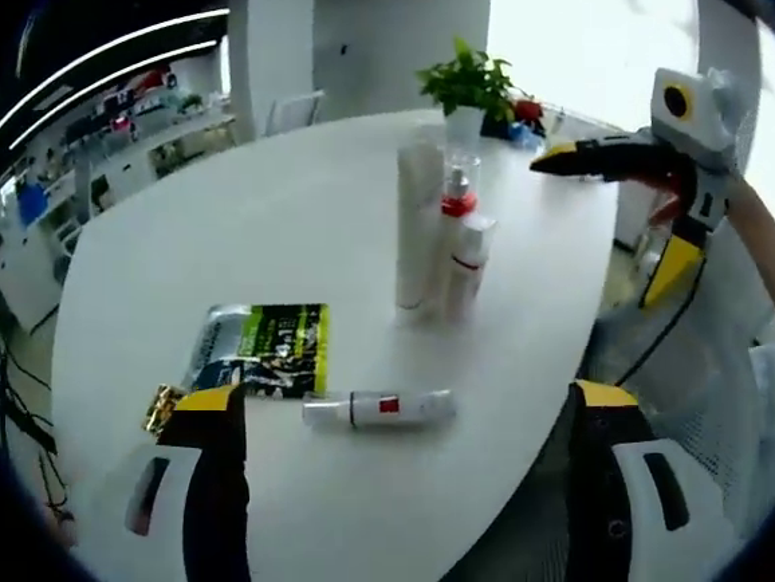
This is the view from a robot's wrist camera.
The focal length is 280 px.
the small white bottle at (x=469, y=256) est. width: 3 centimeters
estimated depth of the small white bottle at (x=469, y=256): 25 centimeters
